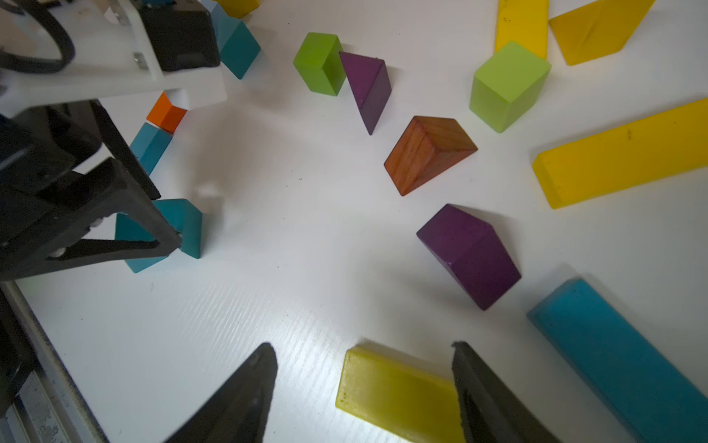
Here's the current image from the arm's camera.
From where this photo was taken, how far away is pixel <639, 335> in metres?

0.111

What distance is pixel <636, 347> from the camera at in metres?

0.110

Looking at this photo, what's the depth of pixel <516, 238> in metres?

0.149

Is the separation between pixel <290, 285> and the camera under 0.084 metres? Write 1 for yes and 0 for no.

0

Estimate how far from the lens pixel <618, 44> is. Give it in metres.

0.155

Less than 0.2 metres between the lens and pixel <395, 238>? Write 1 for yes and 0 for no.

1

